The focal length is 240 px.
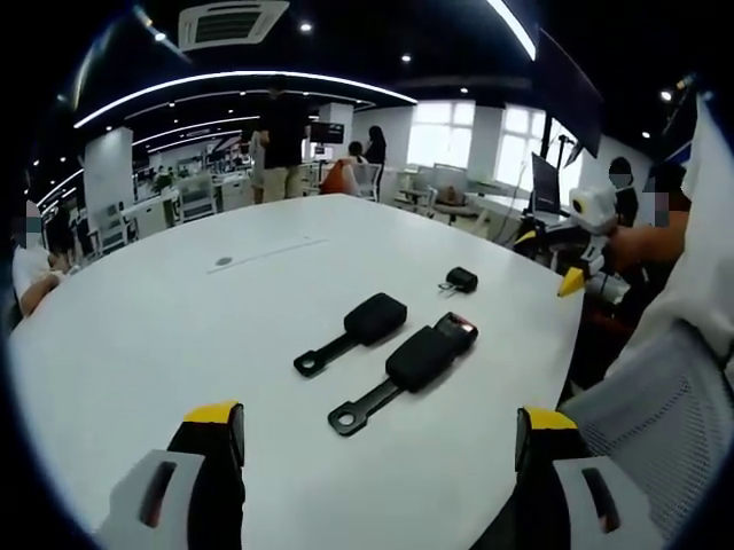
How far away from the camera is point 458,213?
8.136 ft

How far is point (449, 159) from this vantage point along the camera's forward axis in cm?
432.7

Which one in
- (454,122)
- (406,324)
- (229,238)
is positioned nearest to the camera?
(406,324)

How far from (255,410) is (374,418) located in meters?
0.115

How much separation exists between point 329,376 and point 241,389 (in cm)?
9.8

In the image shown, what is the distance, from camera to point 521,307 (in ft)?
1.271

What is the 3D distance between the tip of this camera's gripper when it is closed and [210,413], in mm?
84

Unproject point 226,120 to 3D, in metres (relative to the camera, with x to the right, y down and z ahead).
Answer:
(-3.432, -3.908, 3.691)

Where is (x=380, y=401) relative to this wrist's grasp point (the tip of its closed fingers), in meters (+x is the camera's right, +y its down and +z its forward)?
(0.000, 0.048, 0.102)

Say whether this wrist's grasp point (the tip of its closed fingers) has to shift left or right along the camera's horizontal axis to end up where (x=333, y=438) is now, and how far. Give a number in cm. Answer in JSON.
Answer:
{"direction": "left", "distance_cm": 4.2}

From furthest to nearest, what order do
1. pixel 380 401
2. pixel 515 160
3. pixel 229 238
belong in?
1. pixel 515 160
2. pixel 229 238
3. pixel 380 401

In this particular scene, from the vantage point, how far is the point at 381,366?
0.261 metres

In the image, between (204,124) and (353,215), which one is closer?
(353,215)

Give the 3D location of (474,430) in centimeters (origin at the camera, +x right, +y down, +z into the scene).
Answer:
(9.5, 13.5, 19.4)

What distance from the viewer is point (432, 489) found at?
0.473ft

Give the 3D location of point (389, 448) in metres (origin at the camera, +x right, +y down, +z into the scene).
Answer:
(0.011, 0.136, 0.179)

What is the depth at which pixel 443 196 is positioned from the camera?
2.732m

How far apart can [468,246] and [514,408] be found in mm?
490

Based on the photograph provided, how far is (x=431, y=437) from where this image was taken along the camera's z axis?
0.189 meters

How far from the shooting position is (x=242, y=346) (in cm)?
26.0

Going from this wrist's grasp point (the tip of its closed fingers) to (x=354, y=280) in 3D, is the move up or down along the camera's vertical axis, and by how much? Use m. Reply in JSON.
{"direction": "up", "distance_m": 0.079}

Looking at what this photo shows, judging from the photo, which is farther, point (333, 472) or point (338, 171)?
point (338, 171)

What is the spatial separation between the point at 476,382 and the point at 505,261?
0.425 meters

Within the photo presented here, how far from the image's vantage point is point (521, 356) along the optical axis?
0.925ft

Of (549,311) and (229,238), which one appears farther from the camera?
(229,238)

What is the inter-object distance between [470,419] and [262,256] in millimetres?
476

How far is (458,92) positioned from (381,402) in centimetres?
559.5
